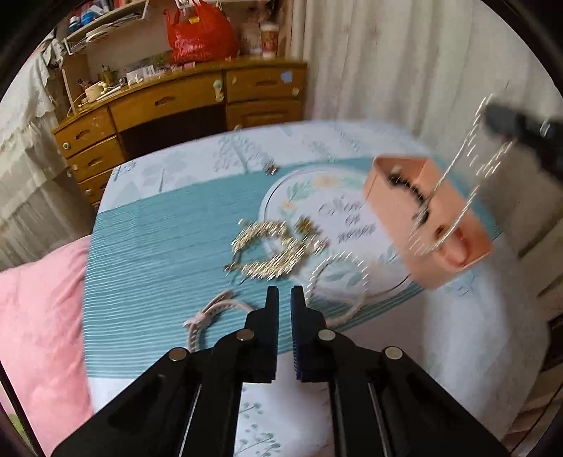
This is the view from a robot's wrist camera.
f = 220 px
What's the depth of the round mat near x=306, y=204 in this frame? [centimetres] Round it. Approximately 26 centimetres.
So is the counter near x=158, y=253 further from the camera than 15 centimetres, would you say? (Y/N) Y
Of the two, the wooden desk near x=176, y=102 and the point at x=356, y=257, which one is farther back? The wooden desk near x=176, y=102 lies farther out.
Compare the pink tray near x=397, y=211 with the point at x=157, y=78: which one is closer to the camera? The pink tray near x=397, y=211, by the look of it.
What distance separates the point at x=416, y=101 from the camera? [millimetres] The point at x=416, y=101 sits about 387 millimetres away.
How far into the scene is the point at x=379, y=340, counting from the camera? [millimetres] 164 millimetres from the camera.
